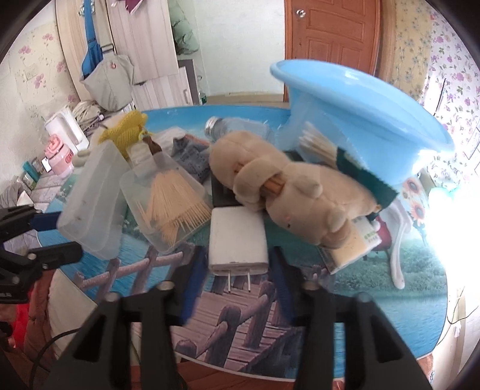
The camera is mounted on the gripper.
In a mirror-image copy of this picture, where would the small bottle at (217, 127) be relative to the tan plush toy: right or left?
right

In a horizontally flipped copy of this photo, which side would the tan plush toy be on compared with the small bottle at (217, 127), right or left?
left

